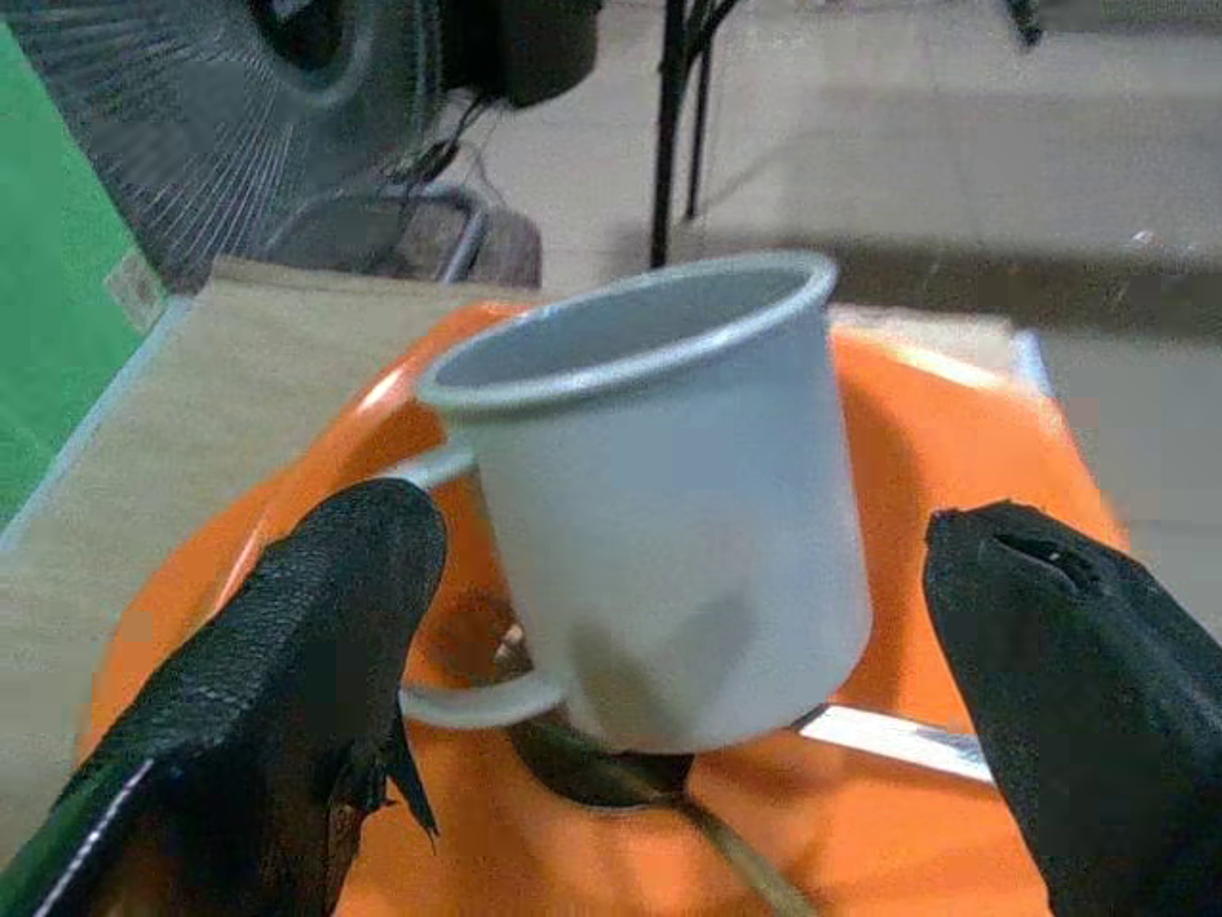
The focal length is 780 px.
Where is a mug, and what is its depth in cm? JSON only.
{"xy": [646, 428], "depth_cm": 13.8}
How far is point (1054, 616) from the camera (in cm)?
7.5
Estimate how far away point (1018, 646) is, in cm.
8.2
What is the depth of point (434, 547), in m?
0.10
